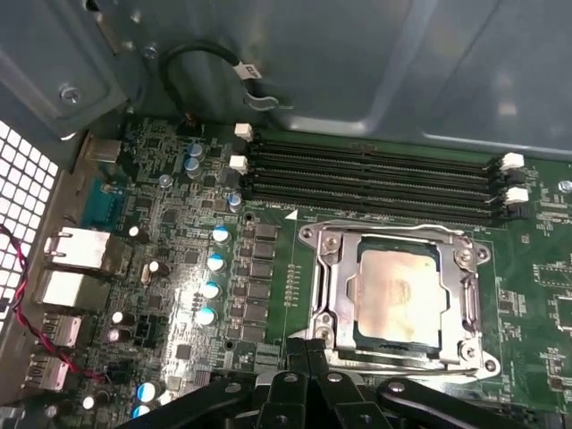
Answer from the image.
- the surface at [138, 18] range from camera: 14.7 centimeters
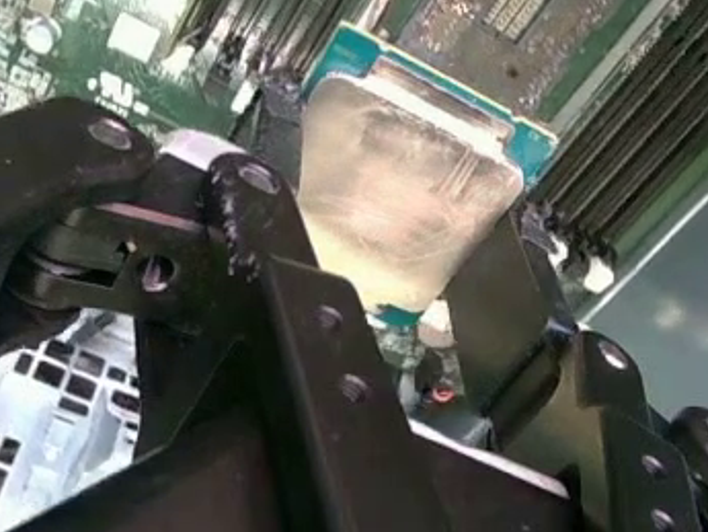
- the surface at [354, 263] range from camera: 15.4 centimeters
